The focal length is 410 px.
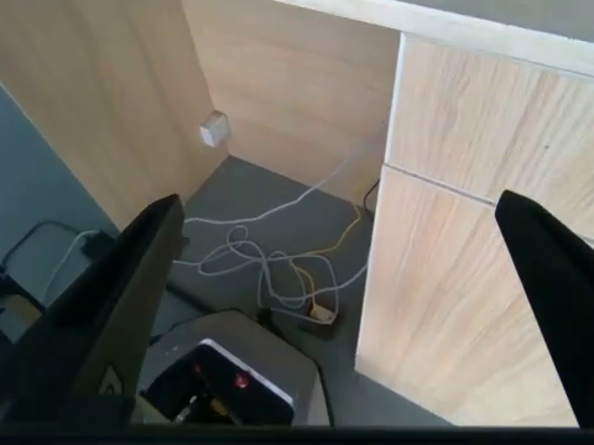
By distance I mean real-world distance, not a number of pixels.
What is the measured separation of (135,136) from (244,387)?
0.697 meters

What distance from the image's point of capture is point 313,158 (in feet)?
4.023

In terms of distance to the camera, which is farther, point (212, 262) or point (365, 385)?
point (212, 262)

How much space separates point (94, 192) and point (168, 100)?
0.315m

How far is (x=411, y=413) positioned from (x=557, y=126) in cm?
88.4

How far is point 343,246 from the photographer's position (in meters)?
1.217

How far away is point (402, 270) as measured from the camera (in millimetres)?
523

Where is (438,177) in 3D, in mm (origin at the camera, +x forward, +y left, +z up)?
(371, -133, 42)

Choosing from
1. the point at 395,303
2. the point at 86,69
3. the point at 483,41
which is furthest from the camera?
the point at 86,69

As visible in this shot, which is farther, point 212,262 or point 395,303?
point 212,262

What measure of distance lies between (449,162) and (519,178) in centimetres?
5.7

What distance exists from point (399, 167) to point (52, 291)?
4.058ft

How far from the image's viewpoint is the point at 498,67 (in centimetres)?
25.0

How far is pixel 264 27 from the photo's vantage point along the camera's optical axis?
0.931 meters

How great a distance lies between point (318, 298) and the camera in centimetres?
116.1

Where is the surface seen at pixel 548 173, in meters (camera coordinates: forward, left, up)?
(0.302, -0.195, 0.038)

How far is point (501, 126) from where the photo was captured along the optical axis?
0.287m

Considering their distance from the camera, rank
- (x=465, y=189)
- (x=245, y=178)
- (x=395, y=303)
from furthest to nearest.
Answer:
(x=245, y=178), (x=395, y=303), (x=465, y=189)

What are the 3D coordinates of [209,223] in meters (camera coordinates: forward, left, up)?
(1.336, 0.283, -0.003)

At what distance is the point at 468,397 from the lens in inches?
29.60

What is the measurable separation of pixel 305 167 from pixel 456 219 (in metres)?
0.912

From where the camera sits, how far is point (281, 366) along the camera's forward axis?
87.8 cm

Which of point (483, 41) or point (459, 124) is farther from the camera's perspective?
point (459, 124)
